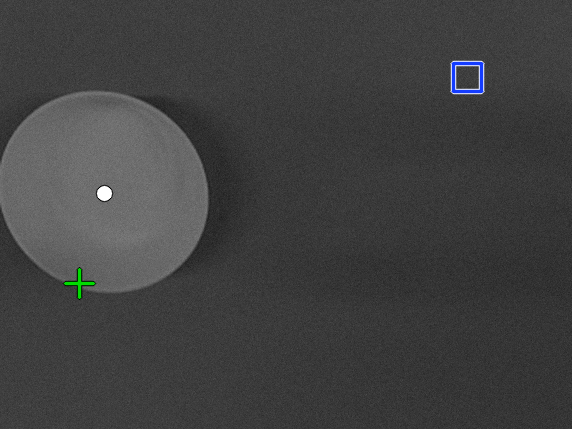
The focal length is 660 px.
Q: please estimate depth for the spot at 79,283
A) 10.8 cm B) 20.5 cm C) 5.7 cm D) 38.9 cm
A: D
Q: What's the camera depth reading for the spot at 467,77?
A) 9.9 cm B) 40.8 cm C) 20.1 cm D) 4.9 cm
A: B
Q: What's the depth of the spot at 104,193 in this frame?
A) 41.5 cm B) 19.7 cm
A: A
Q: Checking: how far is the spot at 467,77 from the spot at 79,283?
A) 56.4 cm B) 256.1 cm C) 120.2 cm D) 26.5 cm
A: D
